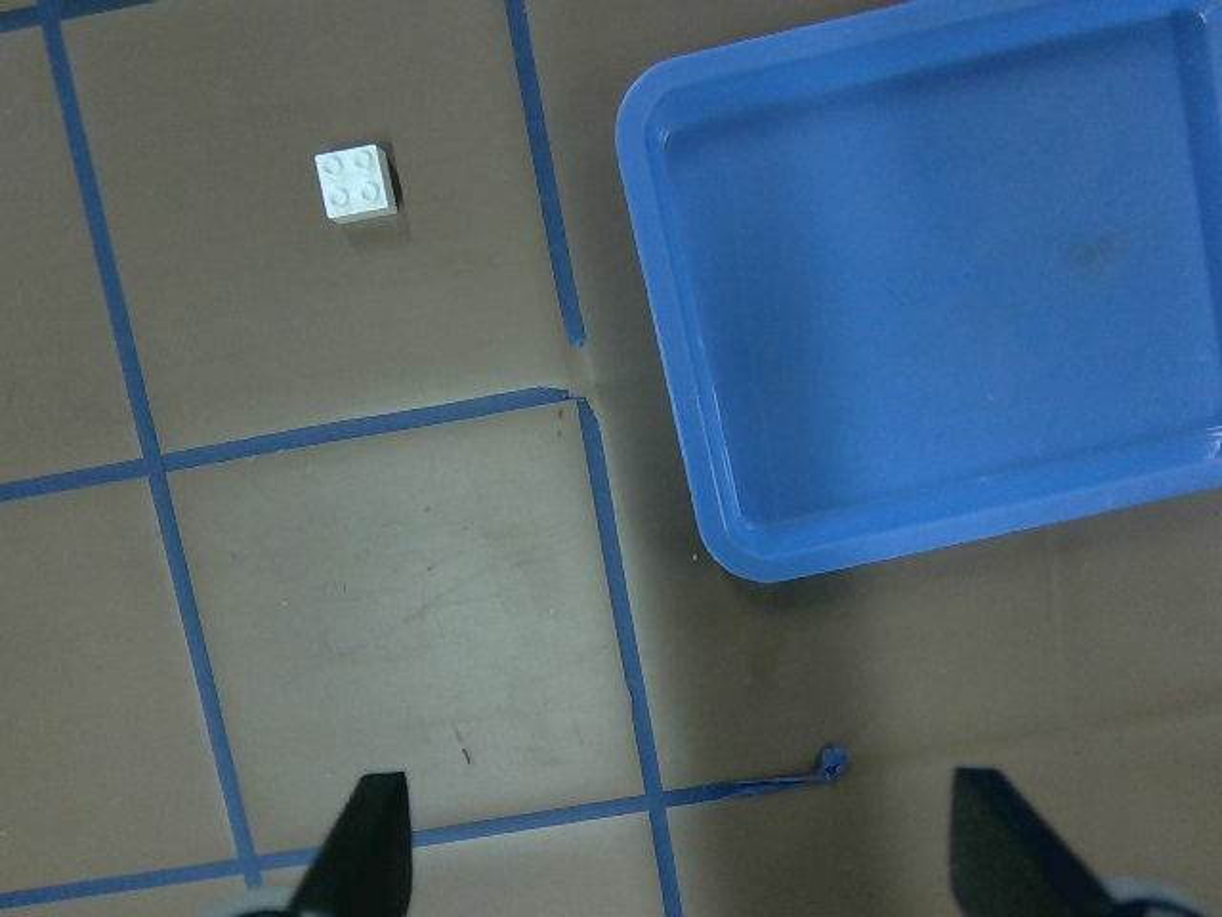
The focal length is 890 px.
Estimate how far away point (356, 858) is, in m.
0.118
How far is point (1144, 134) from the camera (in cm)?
45.8
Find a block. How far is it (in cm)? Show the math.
Pixel: (354, 176)
Opposite edges: (349, 149), (363, 219)
Apparent size = √((363 - 349)² + (219 - 149)²) = 71 px
True size ≈ 3.5 cm
Depth = focal length × true size / apparent size = 890 × 3.5 / 71 = 43.9 cm
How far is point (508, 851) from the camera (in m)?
0.514
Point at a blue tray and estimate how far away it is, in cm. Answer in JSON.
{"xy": [927, 224], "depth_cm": 46.5}
